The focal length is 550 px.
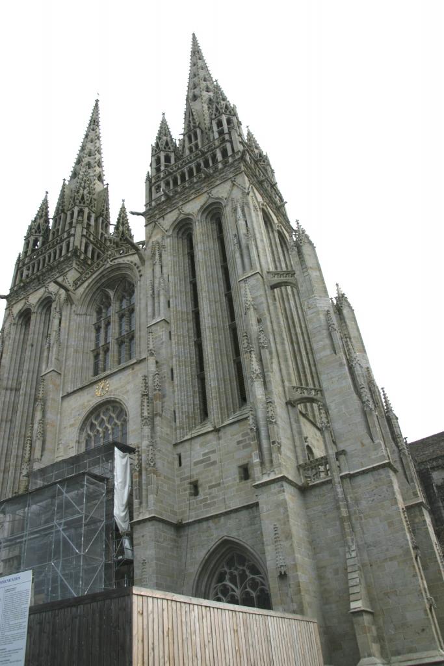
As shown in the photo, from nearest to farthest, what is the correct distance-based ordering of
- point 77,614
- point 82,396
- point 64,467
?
point 77,614 → point 64,467 → point 82,396

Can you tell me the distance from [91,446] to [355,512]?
474 inches

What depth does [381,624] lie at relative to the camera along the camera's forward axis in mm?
13305

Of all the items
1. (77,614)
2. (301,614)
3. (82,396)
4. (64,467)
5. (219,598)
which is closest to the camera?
(77,614)

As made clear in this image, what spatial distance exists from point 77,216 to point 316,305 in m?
20.0

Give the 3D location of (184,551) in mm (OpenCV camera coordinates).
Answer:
(-1165, 6876, 17281)

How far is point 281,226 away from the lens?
2795 centimetres

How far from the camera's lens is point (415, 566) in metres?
13.5

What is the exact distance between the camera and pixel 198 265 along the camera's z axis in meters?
24.1

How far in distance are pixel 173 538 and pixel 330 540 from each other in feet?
17.3

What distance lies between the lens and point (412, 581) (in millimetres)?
13375

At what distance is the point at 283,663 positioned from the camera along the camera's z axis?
1048 centimetres

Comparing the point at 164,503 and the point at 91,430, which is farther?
the point at 91,430

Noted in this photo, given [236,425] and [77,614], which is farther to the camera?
[236,425]

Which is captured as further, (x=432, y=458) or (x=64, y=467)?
(x=432, y=458)

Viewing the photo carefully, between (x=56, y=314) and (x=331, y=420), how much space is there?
16.5 m

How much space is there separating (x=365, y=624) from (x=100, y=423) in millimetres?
13531

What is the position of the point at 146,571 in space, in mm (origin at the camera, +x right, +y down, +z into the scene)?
(-2235, 7062, 16297)

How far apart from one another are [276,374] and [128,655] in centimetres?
1143

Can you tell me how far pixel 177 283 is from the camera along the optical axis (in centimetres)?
2438

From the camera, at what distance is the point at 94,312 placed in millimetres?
28359

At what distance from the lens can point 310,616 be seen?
13391 millimetres

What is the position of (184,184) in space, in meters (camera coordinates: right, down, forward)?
(-1.88, -7.41, 27.42)
